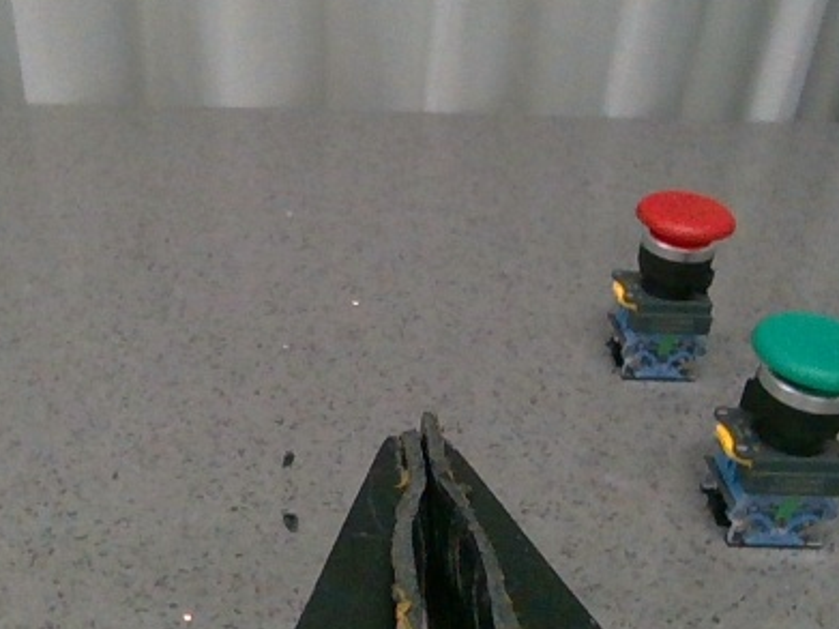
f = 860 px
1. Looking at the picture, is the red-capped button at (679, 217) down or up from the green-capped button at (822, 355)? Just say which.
up
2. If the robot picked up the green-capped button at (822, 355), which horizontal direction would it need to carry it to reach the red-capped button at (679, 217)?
left
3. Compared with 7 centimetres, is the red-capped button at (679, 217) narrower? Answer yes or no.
Yes
